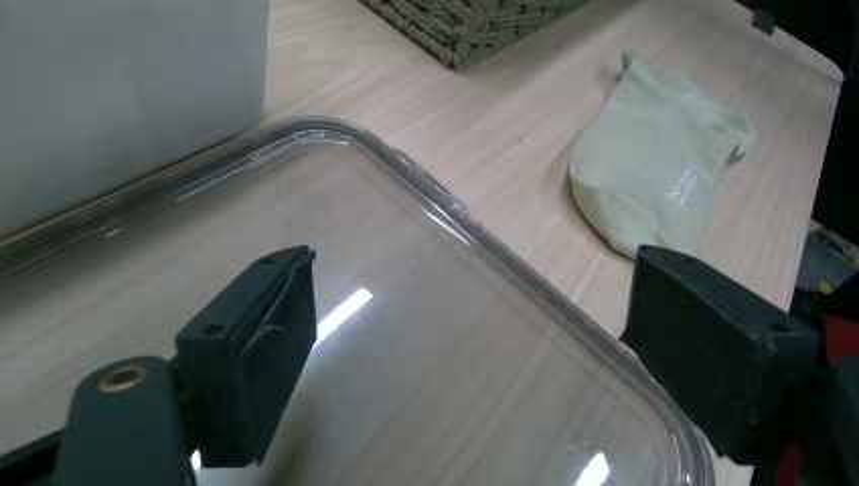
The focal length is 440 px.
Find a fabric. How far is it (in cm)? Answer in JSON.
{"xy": [663, 136], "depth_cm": 25.9}
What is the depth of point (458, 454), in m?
0.130
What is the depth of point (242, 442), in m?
0.067
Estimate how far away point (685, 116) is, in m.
0.278
